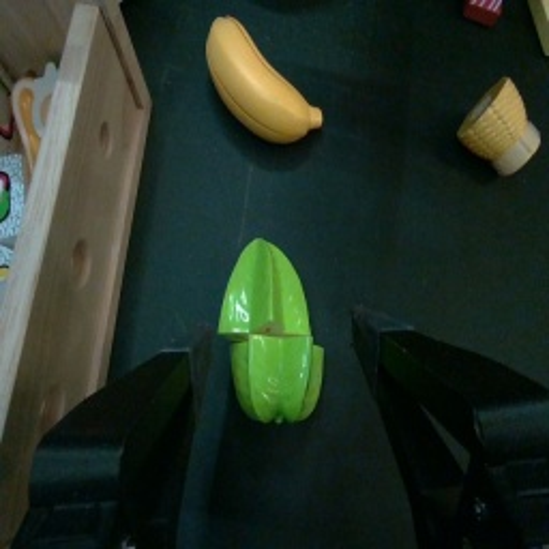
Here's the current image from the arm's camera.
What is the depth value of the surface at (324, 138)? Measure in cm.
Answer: 22.9 cm
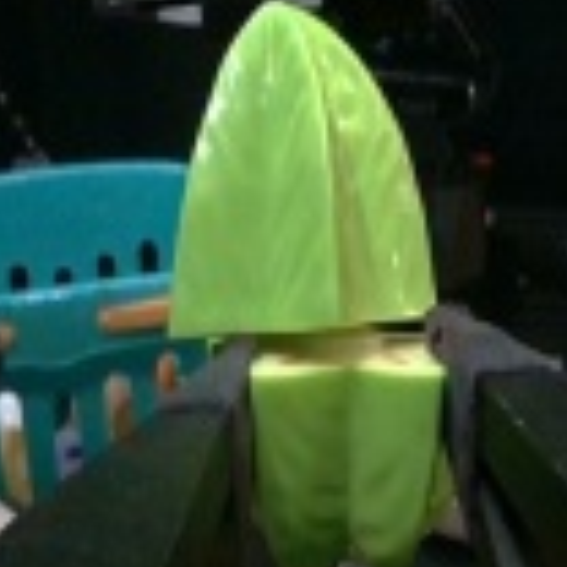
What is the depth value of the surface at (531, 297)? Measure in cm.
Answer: 70.9 cm
